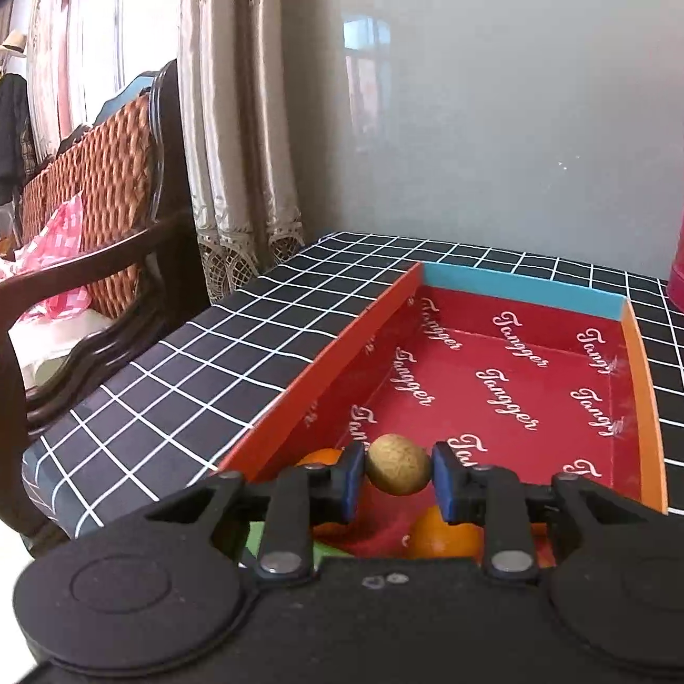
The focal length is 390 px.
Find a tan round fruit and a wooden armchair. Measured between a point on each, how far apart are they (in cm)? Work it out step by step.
Tan round fruit: at (397, 464), depth ≈ 13.0 cm
Wooden armchair: at (108, 167), depth ≈ 62.2 cm
Gap in the image plane ≈ 80.7 cm
Depth gap = 62.2 − 13.0 = 49.2 cm
Straight-line distance = √(gap in the image plane² + depth gap²) = √(80.7² + 49.2²) = 94.5 cm
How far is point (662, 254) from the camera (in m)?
0.430
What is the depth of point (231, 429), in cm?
24.0
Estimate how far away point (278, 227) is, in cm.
59.0
